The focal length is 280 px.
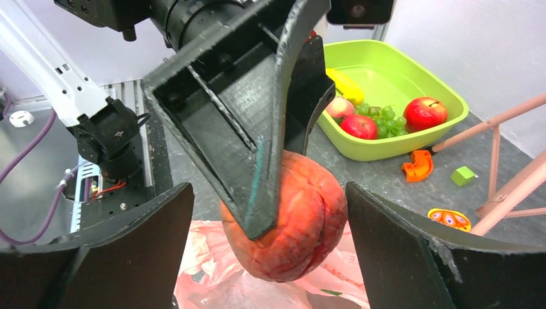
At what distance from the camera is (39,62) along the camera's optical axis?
35.1 centimetres

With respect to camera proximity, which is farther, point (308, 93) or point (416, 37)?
point (416, 37)

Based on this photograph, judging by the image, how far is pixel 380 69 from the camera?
73.0 cm

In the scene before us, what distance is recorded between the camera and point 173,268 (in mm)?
118

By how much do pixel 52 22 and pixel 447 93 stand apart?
82.6 centimetres

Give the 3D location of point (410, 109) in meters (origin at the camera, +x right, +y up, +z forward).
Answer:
(0.278, 0.092, 0.554)

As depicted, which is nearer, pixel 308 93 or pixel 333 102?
pixel 308 93

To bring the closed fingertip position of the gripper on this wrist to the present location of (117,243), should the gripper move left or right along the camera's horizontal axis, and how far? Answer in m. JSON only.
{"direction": "left", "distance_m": 0.041}

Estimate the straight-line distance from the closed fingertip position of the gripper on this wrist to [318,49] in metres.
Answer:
0.10

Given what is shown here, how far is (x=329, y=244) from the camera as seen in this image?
12.6cm

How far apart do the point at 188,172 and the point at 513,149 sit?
26.61 inches

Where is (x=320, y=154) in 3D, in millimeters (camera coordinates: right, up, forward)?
(98, 3, 562)

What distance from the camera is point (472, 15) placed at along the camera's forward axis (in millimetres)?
620

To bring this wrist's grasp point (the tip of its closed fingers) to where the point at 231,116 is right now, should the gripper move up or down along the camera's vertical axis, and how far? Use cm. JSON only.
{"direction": "up", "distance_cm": 3.4}

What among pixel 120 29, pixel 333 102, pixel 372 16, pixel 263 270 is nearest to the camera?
pixel 263 270

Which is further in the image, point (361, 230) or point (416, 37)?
point (416, 37)

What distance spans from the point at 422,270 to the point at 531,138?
700 millimetres

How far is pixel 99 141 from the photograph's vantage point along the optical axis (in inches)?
15.79

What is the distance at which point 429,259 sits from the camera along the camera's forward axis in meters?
0.07

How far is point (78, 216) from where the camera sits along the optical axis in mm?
451

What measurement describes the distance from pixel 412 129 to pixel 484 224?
0.862 ft

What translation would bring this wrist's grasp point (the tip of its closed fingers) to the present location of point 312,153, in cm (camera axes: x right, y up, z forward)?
(8.4, 2.1, 41.4)

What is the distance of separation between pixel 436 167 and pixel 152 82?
0.57 meters

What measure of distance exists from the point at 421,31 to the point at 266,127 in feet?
2.68

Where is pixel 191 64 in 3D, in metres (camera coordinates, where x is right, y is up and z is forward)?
(-0.035, 0.039, 0.120)

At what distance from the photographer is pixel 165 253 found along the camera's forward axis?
0.11 m

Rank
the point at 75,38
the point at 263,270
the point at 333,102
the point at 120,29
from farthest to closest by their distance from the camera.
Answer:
the point at 75,38 > the point at 333,102 > the point at 120,29 > the point at 263,270
